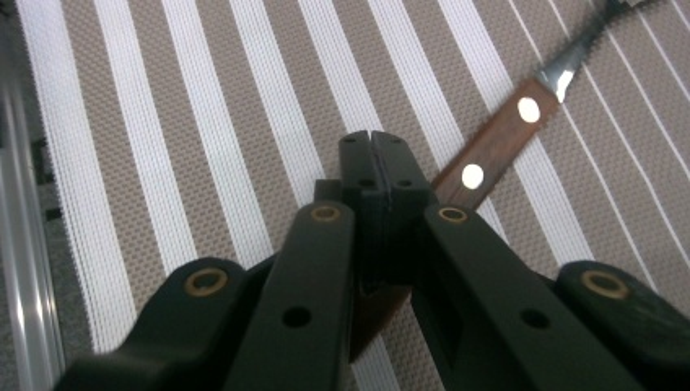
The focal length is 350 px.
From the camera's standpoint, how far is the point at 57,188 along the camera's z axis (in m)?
0.111

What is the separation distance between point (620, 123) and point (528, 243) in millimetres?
50

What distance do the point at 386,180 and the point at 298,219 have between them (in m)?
0.023

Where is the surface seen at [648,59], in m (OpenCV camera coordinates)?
(0.099, -0.045, 0.115)

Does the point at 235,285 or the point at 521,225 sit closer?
the point at 235,285

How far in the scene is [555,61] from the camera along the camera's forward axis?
115mm

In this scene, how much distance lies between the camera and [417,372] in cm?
10.0

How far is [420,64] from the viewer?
11.6cm

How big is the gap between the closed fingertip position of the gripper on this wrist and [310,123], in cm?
2.5

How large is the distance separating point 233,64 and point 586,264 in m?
0.111

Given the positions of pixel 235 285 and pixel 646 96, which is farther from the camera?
pixel 646 96

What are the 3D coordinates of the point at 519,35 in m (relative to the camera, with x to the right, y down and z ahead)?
(0.058, -0.054, 0.117)

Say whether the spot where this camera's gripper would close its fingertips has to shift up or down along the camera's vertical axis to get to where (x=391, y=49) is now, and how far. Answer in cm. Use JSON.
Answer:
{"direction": "up", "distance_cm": 4.4}

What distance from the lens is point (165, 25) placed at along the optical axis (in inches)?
4.66

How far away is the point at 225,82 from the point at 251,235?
5.1cm

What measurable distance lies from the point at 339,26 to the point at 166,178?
0.245 ft

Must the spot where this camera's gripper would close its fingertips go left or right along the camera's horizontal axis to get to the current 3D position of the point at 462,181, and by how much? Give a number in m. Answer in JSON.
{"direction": "right", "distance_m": 0.031}

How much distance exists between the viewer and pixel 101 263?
105 millimetres

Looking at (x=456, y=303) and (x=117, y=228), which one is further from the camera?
(x=117, y=228)

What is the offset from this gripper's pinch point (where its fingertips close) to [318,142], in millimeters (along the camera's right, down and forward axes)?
(-13, -12, 4)

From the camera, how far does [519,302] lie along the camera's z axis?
5.6 cm

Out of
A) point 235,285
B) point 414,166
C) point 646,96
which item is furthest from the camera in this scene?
point 646,96

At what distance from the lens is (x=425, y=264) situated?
0.080 metres

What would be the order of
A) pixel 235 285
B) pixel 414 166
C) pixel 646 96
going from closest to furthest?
pixel 235 285 → pixel 414 166 → pixel 646 96

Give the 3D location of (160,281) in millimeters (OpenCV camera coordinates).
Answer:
(-55, 25, 104)

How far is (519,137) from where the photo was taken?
10.8 centimetres

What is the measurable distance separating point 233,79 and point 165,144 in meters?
0.030
